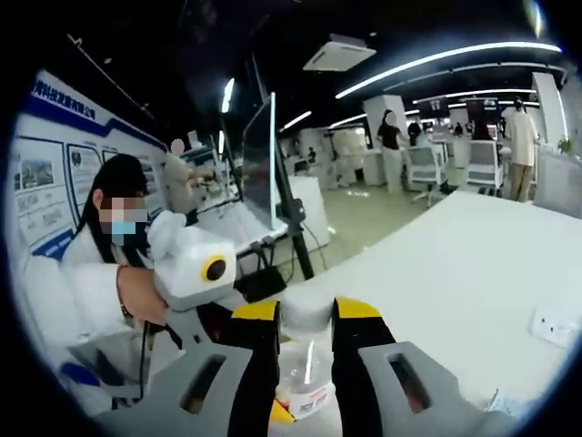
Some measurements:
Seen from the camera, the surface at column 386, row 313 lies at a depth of 0.27 metres.
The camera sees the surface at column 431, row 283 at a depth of 0.29 metres.
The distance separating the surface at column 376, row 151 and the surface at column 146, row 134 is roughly 4.98 metres.
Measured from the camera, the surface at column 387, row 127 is 2.82 metres away.
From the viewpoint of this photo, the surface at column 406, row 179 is 2.89 metres away.
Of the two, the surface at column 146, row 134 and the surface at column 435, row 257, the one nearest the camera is the surface at column 435, row 257.
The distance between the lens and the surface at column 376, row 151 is 3.61 metres.
